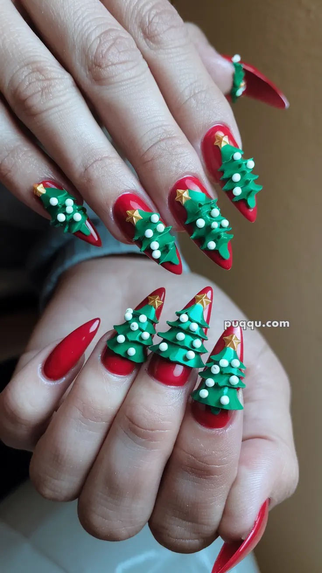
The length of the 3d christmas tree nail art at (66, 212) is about 2.4 cm.
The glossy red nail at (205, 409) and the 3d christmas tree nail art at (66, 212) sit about 6.4 cm from each other.
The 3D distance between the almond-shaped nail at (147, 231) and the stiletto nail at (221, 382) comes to 4.3 cm.
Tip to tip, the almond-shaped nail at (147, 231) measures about 2.6 cm.
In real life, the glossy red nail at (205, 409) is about 2.8 cm long.
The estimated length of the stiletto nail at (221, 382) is 2.7 cm.
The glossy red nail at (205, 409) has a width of 1.0 cm.
